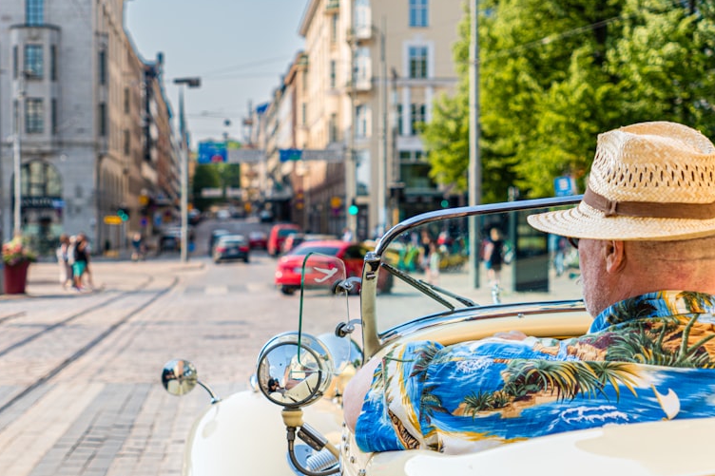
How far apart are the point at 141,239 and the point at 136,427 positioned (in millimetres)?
46823

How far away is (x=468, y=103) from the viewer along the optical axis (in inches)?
1308

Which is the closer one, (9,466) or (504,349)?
(504,349)

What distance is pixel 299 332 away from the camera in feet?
7.76

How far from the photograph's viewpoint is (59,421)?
685 centimetres

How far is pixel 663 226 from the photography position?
5.47 ft

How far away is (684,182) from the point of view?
169 centimetres

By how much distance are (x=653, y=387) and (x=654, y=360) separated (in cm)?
7

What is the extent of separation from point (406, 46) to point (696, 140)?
169 feet

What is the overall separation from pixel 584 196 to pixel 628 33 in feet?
70.5

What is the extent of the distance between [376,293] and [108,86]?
56505 millimetres

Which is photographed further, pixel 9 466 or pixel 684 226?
pixel 9 466

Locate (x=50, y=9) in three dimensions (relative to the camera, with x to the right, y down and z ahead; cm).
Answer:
(-1105, -822, 3291)

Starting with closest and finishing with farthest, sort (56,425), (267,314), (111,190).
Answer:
1. (56,425)
2. (267,314)
3. (111,190)

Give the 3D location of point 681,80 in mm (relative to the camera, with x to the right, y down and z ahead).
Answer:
(6761, -3293, 19302)

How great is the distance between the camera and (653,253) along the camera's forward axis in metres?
1.68

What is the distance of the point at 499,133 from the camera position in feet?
98.1

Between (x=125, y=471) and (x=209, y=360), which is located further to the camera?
(x=209, y=360)

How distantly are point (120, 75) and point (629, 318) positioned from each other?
6808cm

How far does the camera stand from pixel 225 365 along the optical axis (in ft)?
32.5

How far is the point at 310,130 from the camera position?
78.7 m

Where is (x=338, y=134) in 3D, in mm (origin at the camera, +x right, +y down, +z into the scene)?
(-1229, -6821, 60303)

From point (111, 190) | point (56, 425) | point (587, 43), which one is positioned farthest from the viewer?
point (111, 190)
